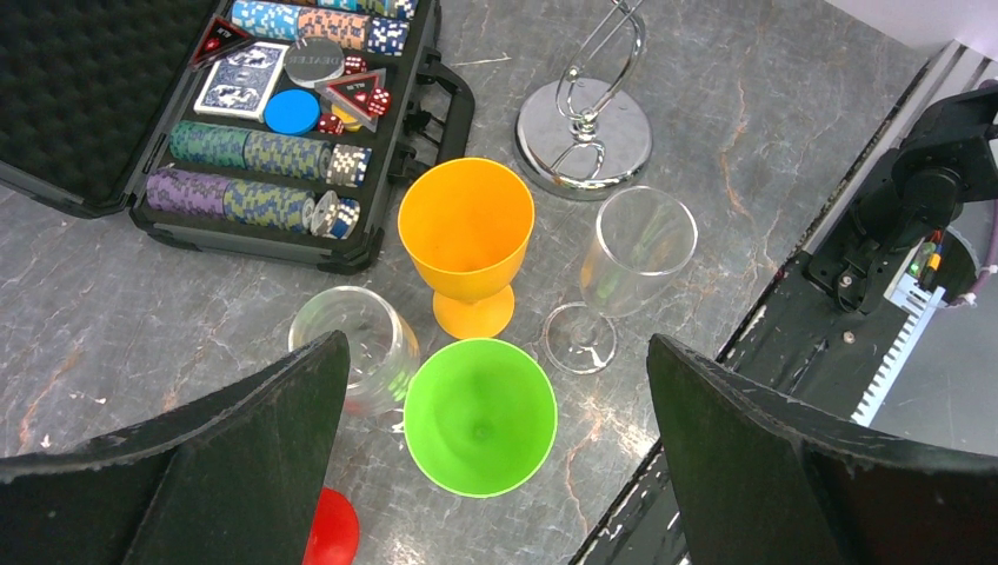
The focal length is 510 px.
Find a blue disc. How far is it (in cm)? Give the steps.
Pixel: (292, 106)
Edge pixels: (265, 112), (319, 112)
Span in the image = 319 − 265 = 54 px
Physical span ≈ 5.0 cm
Depth = focal length × physical span ÷ span in the image = 510 × 5.0 ÷ 54 = 47.2 cm
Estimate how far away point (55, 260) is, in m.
0.47
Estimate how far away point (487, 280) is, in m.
0.32
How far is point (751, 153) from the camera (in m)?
0.54
